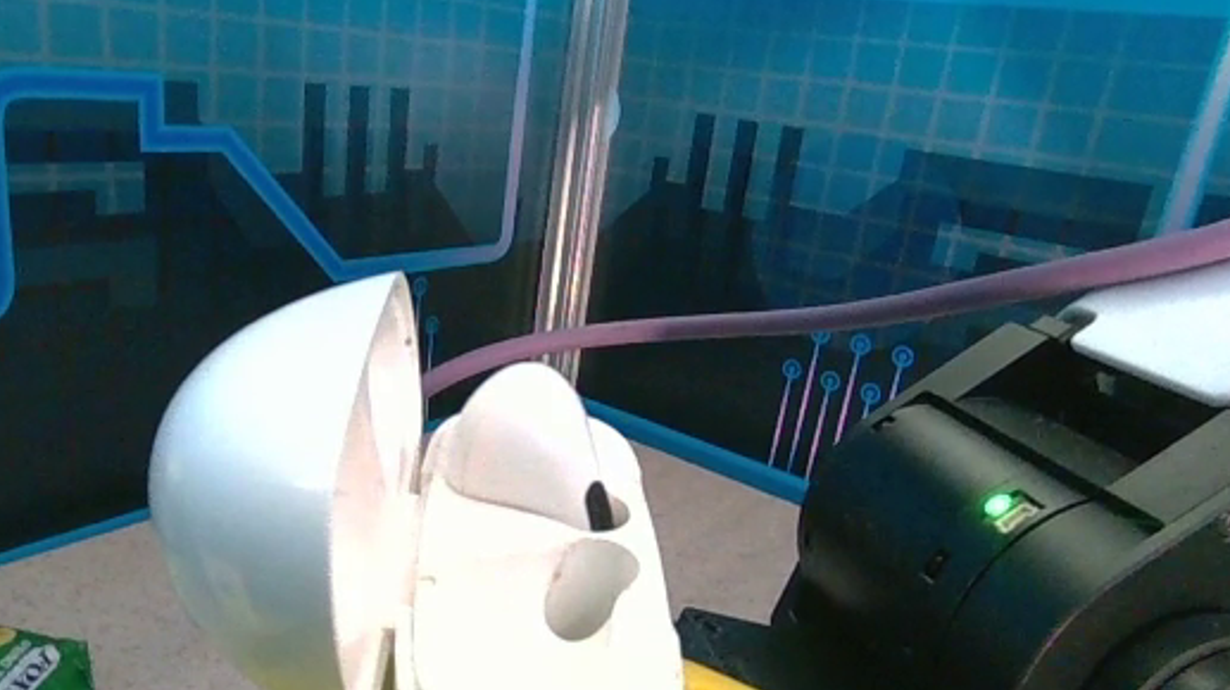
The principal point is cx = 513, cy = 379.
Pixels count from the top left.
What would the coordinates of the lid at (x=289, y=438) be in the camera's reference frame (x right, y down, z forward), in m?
(-0.014, 0.004, 0.058)
